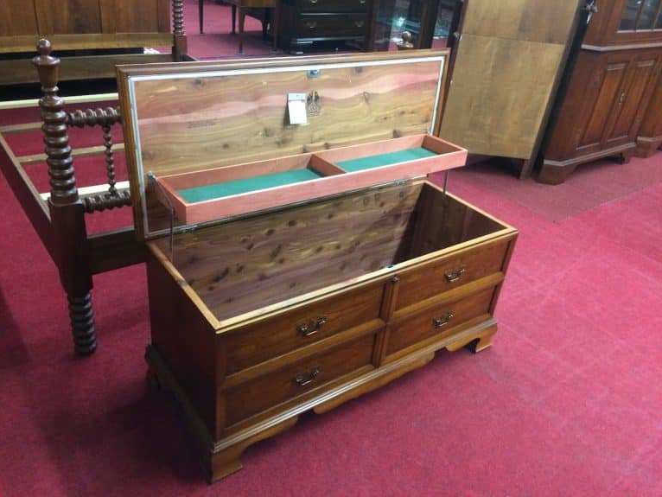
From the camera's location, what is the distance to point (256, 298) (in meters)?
1.98

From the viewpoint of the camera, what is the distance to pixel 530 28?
3296 millimetres

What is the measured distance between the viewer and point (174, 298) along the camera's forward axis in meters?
1.51

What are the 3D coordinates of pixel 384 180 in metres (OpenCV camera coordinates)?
(0.17, -0.22, 1.78)

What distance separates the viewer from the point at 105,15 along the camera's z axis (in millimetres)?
3667

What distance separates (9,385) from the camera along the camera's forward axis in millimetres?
1784

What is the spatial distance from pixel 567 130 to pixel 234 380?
9.94 feet

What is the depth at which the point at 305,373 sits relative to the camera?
1.63 metres

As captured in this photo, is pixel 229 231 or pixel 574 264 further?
pixel 574 264

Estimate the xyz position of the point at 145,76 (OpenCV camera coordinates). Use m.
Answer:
(-0.47, -0.43, 1.40)

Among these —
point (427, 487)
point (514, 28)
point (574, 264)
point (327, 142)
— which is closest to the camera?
point (427, 487)

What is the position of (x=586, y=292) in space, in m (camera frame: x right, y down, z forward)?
(1.19, 0.20, 2.57)

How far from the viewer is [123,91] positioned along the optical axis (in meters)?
1.38

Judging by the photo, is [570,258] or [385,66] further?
[570,258]

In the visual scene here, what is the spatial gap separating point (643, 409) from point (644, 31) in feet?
8.84

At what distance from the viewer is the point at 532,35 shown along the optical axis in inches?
130

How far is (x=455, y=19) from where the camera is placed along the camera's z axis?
356 cm

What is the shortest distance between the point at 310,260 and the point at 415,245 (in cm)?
50

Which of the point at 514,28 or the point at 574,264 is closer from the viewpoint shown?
the point at 574,264

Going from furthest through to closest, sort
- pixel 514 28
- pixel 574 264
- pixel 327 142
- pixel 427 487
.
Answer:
pixel 514 28 → pixel 574 264 → pixel 327 142 → pixel 427 487

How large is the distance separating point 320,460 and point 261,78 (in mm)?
1136

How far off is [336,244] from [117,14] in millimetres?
2657

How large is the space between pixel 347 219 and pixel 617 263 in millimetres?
1611
